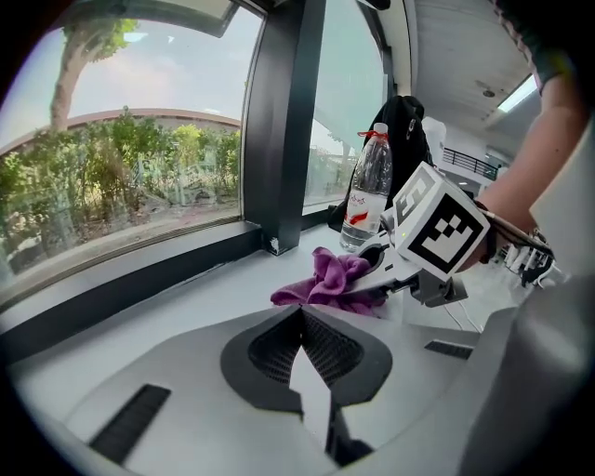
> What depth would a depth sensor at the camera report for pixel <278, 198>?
9.2 in
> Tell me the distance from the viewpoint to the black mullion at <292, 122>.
7.5 in
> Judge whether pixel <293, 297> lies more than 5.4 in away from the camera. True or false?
true
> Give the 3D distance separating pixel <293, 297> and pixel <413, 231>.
5.9 in
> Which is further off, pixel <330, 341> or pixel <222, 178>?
pixel <222, 178>
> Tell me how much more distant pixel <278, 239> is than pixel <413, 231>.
7.0 in
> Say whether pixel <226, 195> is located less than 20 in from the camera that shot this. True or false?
true
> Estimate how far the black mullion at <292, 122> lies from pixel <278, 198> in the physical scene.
5.1 in
